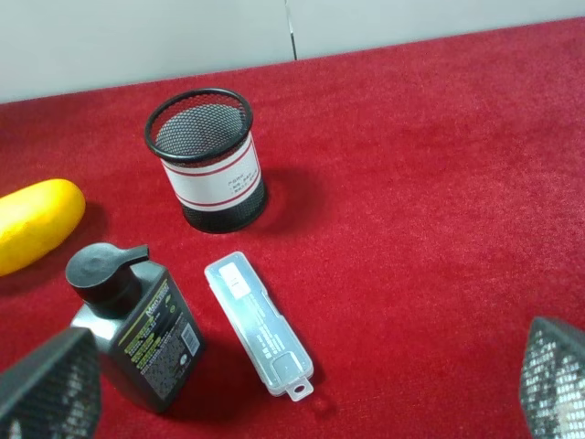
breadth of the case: 37mm
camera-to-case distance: 408mm
